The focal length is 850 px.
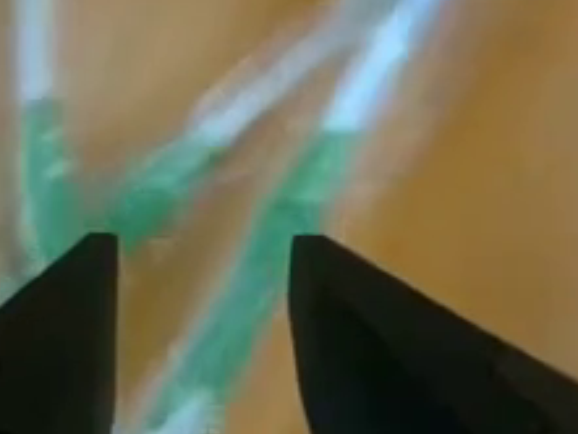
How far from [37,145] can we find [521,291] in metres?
0.084

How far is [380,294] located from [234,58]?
82mm

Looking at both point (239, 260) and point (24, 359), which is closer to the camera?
point (24, 359)

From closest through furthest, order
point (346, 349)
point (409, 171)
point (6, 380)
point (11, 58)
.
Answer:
point (6, 380)
point (346, 349)
point (11, 58)
point (409, 171)

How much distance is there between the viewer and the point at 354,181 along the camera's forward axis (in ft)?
0.525

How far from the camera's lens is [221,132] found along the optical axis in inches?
6.19

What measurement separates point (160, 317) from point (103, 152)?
0.103 feet

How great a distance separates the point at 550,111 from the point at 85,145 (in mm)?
79

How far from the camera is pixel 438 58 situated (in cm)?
15.5

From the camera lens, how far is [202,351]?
0.494 feet

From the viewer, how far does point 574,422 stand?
6.7 cm

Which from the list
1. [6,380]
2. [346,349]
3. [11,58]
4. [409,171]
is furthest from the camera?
[409,171]

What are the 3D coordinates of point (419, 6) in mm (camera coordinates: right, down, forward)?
(22, -36, 147)

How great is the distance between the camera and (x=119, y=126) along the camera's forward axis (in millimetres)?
150

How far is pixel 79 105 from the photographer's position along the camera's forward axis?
0.147m

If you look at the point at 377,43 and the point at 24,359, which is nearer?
the point at 24,359

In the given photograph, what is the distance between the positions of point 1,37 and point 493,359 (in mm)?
103

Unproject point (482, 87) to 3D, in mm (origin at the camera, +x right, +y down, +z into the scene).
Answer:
(34, -24, 159)

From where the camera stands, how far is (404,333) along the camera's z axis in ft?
0.265

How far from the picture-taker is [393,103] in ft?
0.511

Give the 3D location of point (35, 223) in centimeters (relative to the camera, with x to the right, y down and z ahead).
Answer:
(-4.4, 0.1, 14.4)

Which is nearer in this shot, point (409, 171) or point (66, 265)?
point (66, 265)

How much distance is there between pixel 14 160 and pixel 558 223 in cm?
9.0
